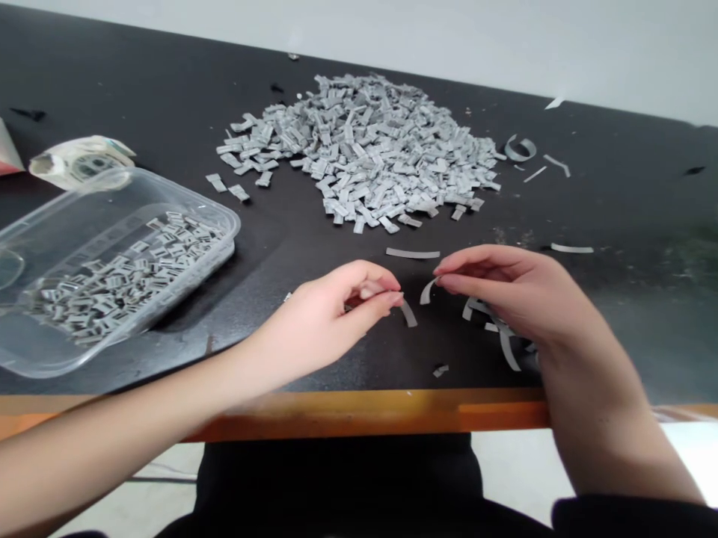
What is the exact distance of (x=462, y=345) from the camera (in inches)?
12.08

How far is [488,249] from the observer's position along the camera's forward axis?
173 millimetres

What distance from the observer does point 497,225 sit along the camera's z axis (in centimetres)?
28.5

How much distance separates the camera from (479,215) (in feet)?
0.942

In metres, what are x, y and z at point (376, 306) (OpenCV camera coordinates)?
(0.012, 0.034, 0.161)

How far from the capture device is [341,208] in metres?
0.254

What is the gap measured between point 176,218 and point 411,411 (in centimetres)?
31.7

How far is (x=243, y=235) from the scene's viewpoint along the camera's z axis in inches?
9.50

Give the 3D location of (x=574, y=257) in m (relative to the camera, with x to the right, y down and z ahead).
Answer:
(0.266, -0.019, 0.285)

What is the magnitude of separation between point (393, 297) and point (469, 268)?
0.084 meters

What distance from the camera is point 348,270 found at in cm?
16.0

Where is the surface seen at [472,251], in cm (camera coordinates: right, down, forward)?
(8.6, -1.7, 17.6)

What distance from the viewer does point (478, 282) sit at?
0.172 m

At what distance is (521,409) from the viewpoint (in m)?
0.220
